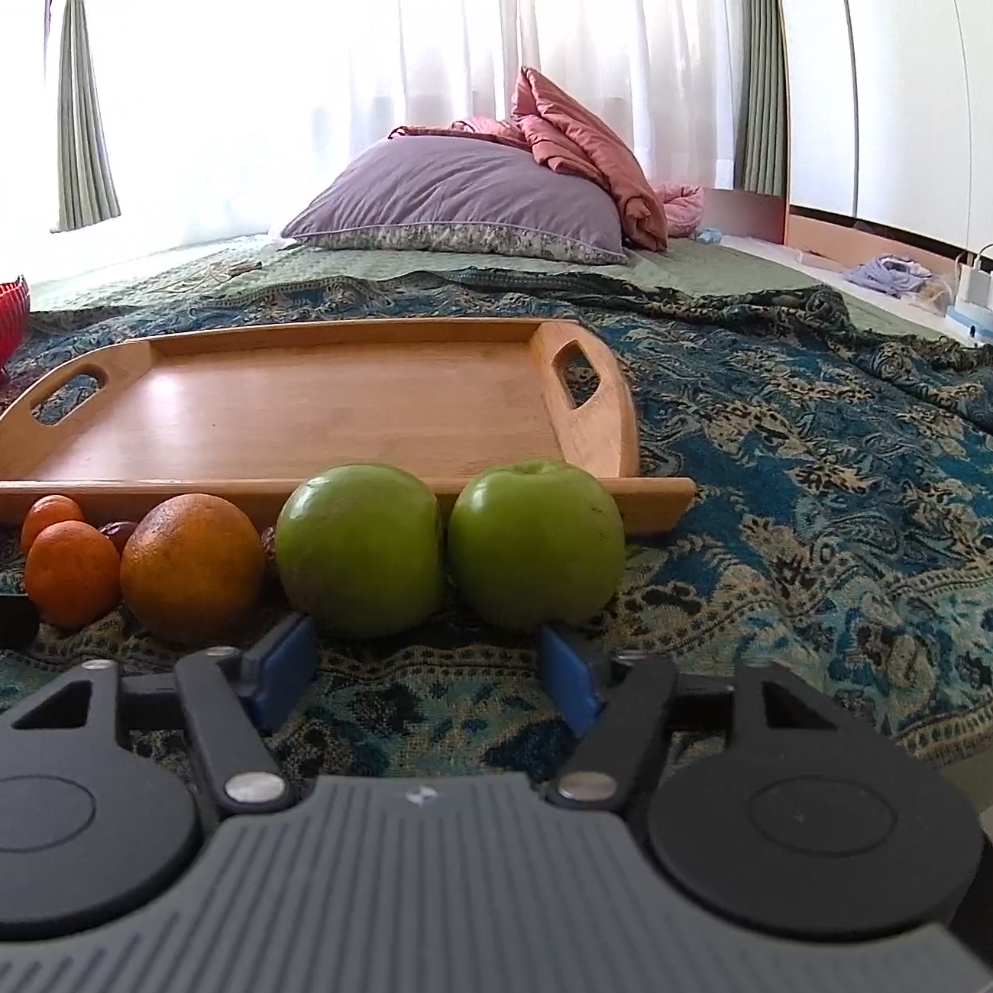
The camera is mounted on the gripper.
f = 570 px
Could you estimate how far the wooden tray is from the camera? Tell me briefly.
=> Looks like 0.322 m.
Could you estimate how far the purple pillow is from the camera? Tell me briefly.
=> Looks like 0.973 m.
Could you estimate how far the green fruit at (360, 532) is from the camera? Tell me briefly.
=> Looks like 0.162 m.
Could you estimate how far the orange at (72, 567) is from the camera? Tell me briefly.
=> Looks like 0.172 m.
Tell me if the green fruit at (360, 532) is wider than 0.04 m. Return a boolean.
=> True
